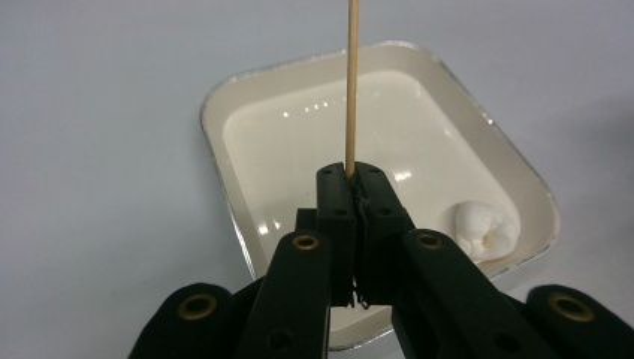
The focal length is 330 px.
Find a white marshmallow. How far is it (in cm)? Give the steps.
Location: (488, 229)
Edges: (456, 230), (518, 230)
Apparent size = 518 − 456 = 62 px
True size ≈ 2.9 cm
Distance from the camera = focal length × true size / apparent size = 330 × 2.9 / 62 = 15.4 cm
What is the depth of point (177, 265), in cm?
14.9
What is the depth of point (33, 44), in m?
0.211
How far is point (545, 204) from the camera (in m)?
0.162
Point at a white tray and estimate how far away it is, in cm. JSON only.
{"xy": [429, 138], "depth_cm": 19.5}
